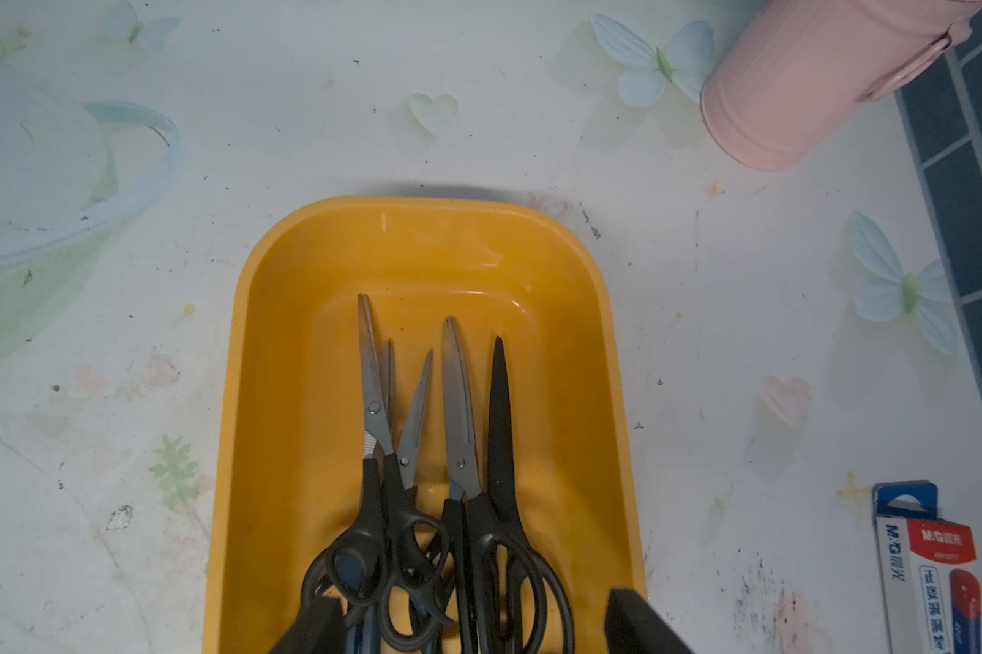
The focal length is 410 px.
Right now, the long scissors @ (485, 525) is 114 millimetres from the gripper tips.
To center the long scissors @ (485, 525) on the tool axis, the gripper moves 10 millimetres to the right and 68 millimetres down.
